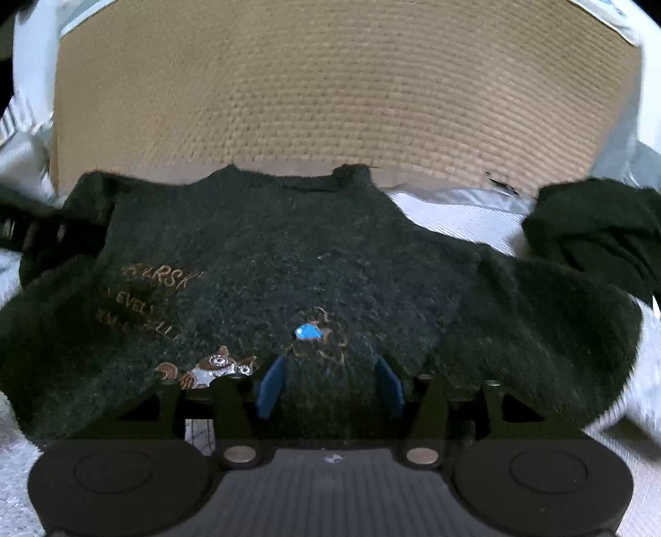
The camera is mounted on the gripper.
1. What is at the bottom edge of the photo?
It is a black and grey gripper with two blue-tipped fingers.
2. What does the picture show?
A dark fuzzy sweater with printed lettering and a small animal design lies on a pale surface in front of a robot gripper, with a tan textured panel behind it.
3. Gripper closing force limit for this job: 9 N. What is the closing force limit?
9 N
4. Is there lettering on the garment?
Yes, there is lettering on its left side.
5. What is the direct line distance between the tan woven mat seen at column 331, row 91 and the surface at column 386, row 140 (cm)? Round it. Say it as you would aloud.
ten centimetres
